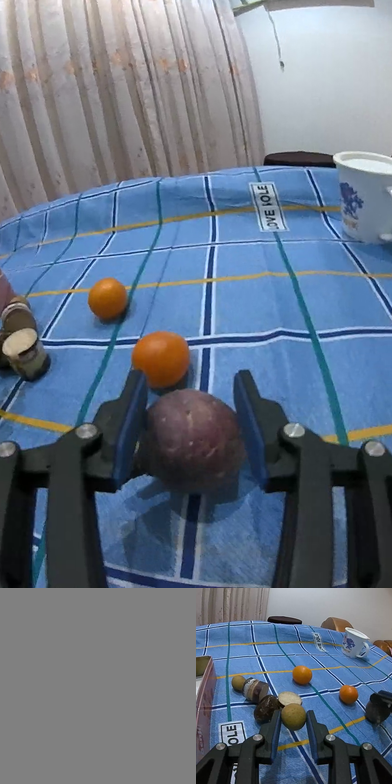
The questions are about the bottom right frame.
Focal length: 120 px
**Question:** From where the camera is, is the pink tin box at (206, 704) the more distant one compared to the round tan fruit at (293, 717)?
A) Yes
B) No
**Answer:** A

**Question:** From where the camera is, is the spot at (319, 593) the more distant one compared to the spot at (323, 710)?
A) Yes
B) No
**Answer:** A

**Question:** From where the camera is, is the spot at (279, 683) the more distant one compared to the spot at (264, 639)?
A) No
B) Yes
**Answer:** A

**Question:** From where the camera is, is the spot at (318, 597) the more distant one compared to the spot at (364, 726)?
A) No
B) Yes
**Answer:** B

**Question:** Give an estimate of the distance between the spot at (318, 597) and the pink tin box at (206, 704).
A) 84.4 cm
B) 149.4 cm
C) 264.3 cm
D) 467.7 cm
**Answer:** C

**Question:** What's the 3D distance the spot at (323, 710) to the round tan fruit at (293, 717)?
A) 9.5 cm
B) 5.7 cm
**Answer:** A

**Question:** Quick one: depth of the spot at (282, 617)?
A) 210.6 cm
B) 106.1 cm
**Answer:** A

**Question:** Estimate the true distance between the spot at (282, 617) and the spot at (364, 726).
A) 240.2 cm
B) 117.3 cm
**Answer:** A

